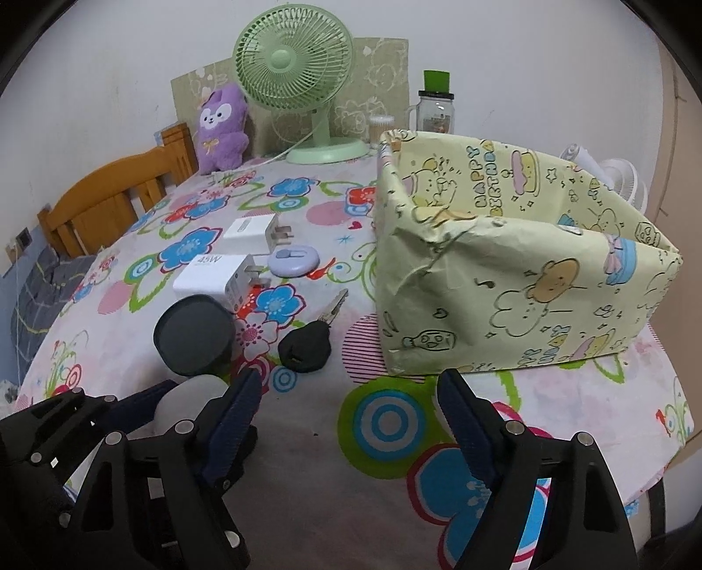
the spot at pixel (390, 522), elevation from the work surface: 0 mm
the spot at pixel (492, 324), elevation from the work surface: 55 mm
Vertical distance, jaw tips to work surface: 18 mm
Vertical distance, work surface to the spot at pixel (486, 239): 94 mm
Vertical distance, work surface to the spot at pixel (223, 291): 23 mm
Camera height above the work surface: 135 mm
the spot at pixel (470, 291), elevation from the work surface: 73 mm
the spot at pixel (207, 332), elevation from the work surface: 18 mm
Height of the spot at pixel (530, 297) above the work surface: 69 mm
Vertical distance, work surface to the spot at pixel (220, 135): 86 mm
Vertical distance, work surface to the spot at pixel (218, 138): 81 mm
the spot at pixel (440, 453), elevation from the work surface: 0 mm
